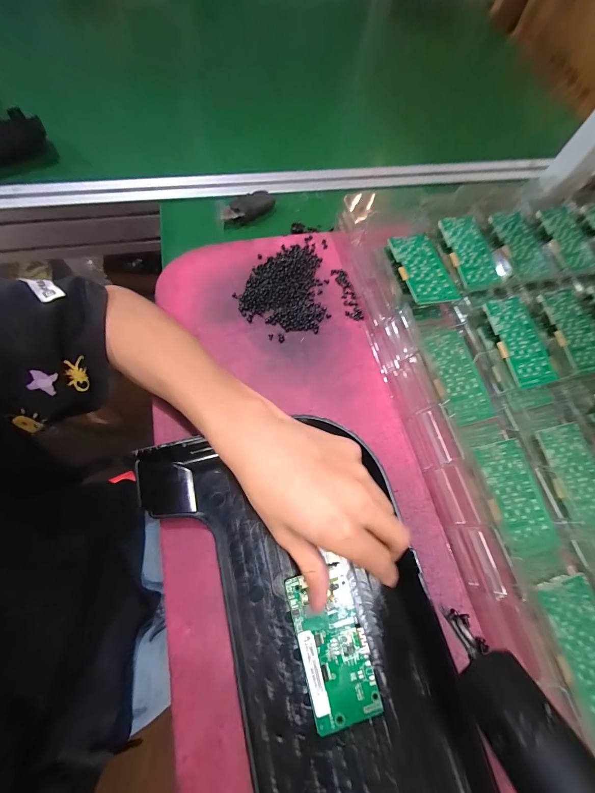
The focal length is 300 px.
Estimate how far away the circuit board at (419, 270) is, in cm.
31.9
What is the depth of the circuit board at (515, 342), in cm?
30.7
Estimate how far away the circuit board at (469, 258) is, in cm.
34.2
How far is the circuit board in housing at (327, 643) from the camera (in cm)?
22.3
